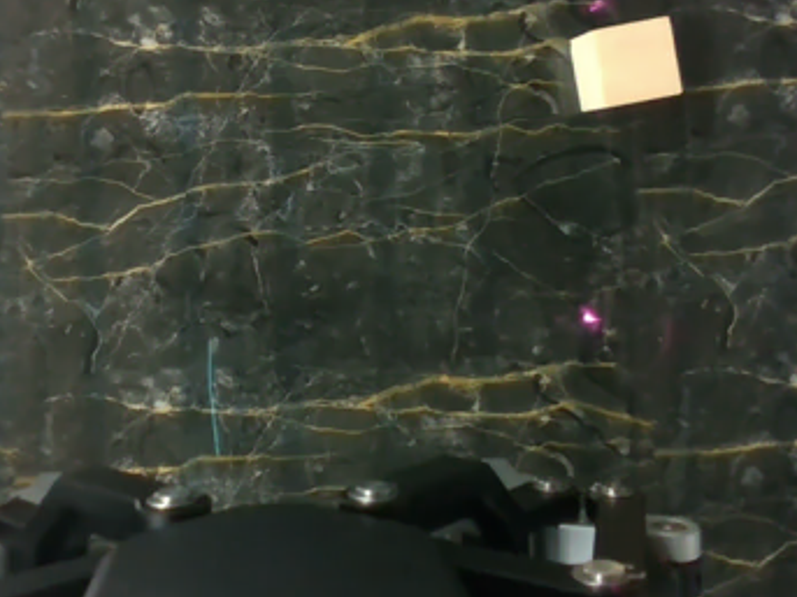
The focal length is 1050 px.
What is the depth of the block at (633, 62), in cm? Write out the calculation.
Physical size ≈ 3.7 cm
Opposite edges: (576, 74), (674, 55)
Size in the image = sqrt((674 - 576)^2 + (74 - 55)^2) = 100 px
Distance = focal length * physical size / size in the image = 1050 * 3.7 / 100 = 38.9 cm
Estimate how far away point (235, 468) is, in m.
0.425
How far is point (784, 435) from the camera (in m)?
0.430
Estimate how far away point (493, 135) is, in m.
0.428
